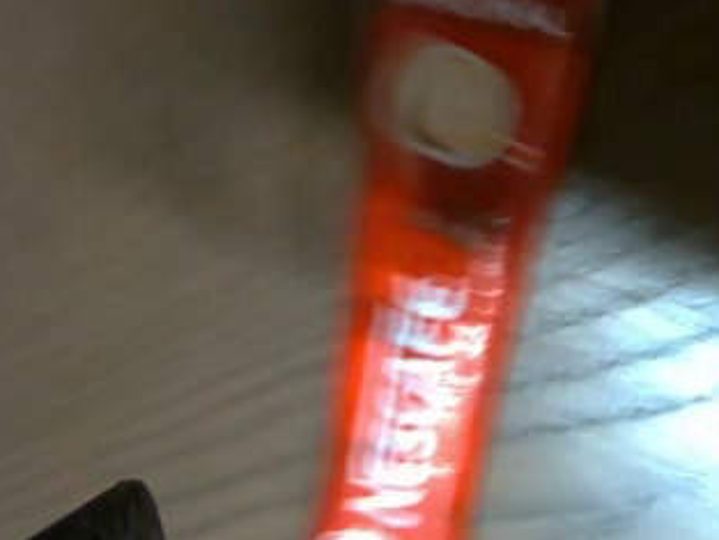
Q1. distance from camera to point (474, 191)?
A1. 10.3 centimeters

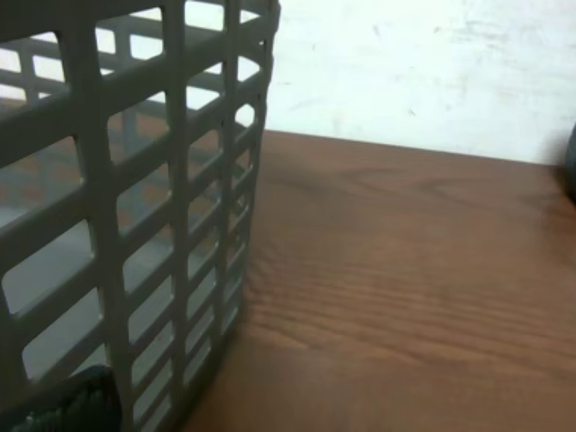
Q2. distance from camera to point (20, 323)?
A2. 12.3 centimeters

